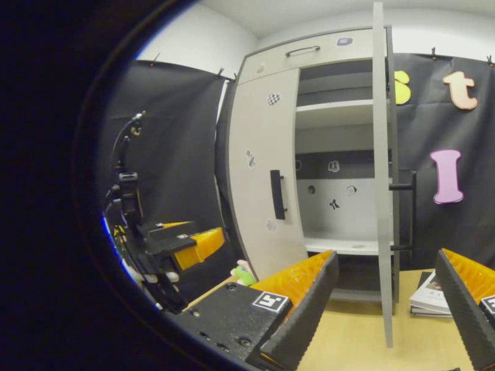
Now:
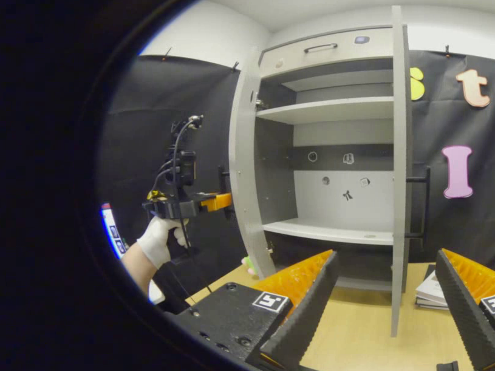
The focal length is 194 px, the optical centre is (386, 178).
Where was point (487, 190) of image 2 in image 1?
[477, 194]
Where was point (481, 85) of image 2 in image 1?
[468, 87]
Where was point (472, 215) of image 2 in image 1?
[462, 221]
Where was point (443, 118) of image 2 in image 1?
[430, 122]
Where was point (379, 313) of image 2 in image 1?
[373, 322]
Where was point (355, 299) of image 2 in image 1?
[348, 310]
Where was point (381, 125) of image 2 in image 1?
[366, 131]
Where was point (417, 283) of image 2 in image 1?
[411, 292]
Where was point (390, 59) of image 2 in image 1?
[370, 60]
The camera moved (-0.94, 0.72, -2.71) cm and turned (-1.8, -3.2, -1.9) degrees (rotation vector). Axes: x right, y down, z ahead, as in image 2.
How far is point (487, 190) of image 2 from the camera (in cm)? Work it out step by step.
Same point in image 1: (477, 194)
Lens distortion: too large to triangulate
Depth ≈ 101.6 cm
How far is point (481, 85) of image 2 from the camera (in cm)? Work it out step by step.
Same point in image 1: (468, 87)
Lens distortion: too large to triangulate
Depth ≈ 97.3 cm
